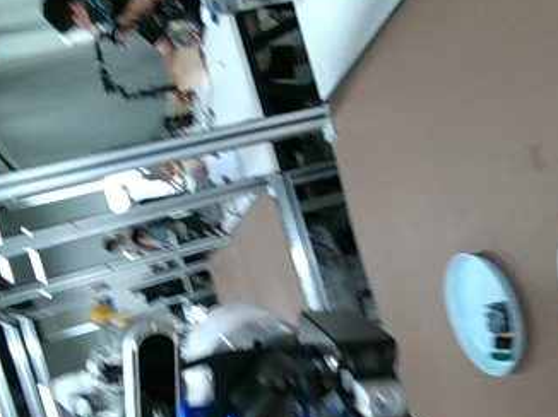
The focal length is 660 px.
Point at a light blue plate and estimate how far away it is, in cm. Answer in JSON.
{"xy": [480, 296], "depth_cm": 99.6}
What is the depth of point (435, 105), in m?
0.976
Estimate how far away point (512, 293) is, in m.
0.921
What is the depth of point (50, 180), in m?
1.308
